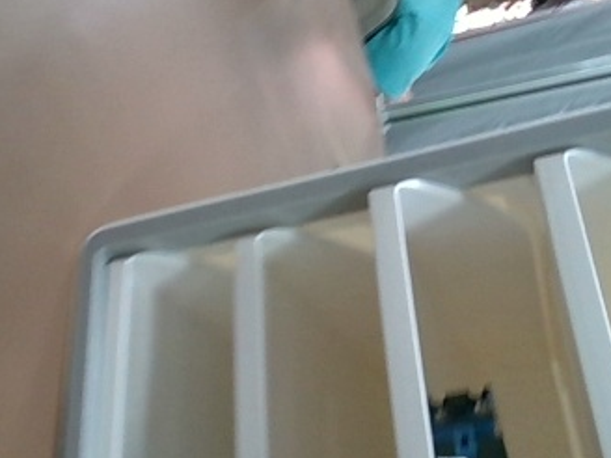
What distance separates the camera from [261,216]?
327mm

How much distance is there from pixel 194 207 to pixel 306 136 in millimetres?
532

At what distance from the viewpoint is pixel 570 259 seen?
26.9 cm

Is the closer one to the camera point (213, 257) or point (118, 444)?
point (118, 444)

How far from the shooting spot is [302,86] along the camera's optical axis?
87.9 cm

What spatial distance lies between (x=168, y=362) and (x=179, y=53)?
0.249 meters

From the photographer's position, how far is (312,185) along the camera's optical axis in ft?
1.041

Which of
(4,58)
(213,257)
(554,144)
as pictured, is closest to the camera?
(554,144)

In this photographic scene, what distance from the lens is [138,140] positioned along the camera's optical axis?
43.2 centimetres

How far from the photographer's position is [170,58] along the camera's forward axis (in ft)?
1.632

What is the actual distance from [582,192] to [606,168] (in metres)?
0.014

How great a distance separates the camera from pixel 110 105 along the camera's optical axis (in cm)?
40.4

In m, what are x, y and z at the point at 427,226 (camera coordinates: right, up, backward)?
(0.053, 0.001, -0.322)

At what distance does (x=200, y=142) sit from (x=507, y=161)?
280mm

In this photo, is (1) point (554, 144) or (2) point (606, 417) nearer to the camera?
(2) point (606, 417)

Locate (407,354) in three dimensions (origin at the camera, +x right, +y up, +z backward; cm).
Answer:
(3.7, -4.6, -26.8)

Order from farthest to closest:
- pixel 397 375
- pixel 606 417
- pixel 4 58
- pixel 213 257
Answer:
1. pixel 213 257
2. pixel 4 58
3. pixel 397 375
4. pixel 606 417

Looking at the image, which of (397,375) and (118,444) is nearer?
(397,375)

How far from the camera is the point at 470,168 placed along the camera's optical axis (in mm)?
302

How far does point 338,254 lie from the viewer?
0.353 metres

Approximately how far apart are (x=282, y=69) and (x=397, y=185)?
1.733 ft

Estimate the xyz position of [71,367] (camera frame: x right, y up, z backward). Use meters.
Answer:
(-0.106, -0.062, -0.322)

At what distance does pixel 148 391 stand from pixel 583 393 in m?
0.192
